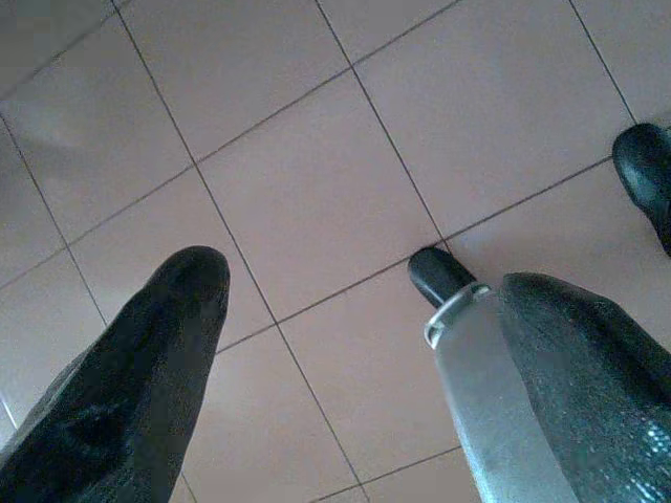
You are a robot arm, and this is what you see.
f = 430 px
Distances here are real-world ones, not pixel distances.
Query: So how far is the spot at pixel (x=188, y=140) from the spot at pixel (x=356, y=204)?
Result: 30.6 centimeters
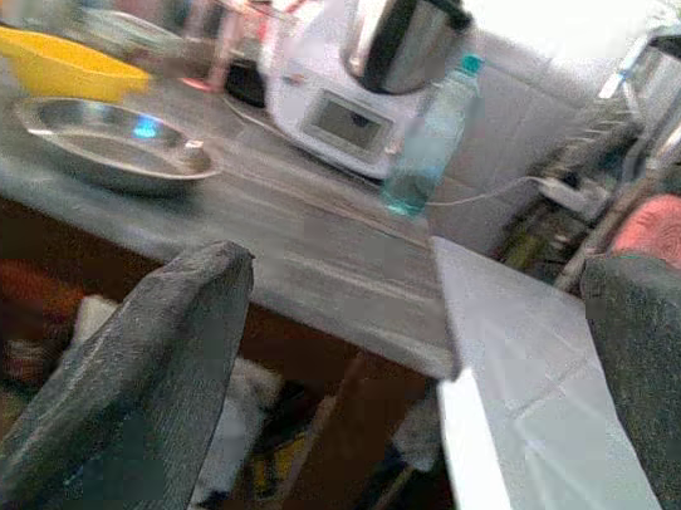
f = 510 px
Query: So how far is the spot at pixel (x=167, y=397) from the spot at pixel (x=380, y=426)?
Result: 43.2 centimeters
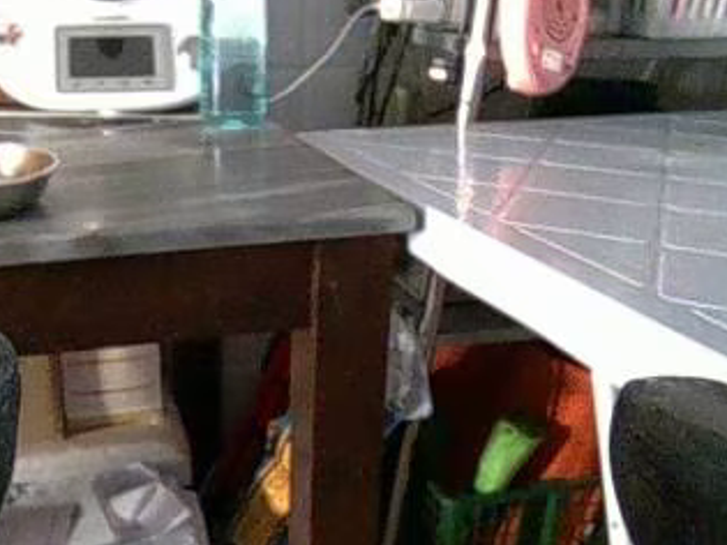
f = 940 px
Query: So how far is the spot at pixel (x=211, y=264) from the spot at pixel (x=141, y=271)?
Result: 5.2 centimeters
